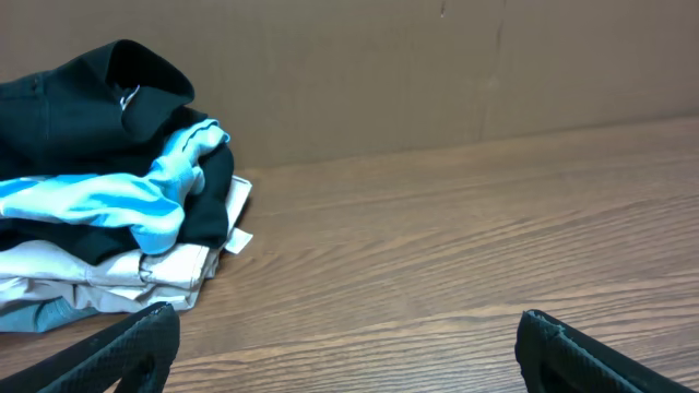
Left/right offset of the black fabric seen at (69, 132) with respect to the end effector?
244 mm to the left.

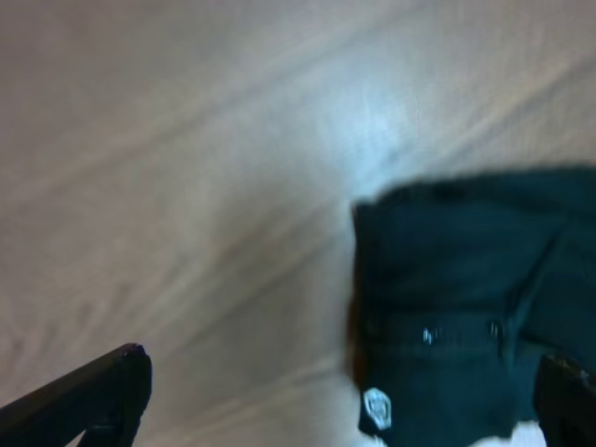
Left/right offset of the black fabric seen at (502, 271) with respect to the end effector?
115 mm to the right.

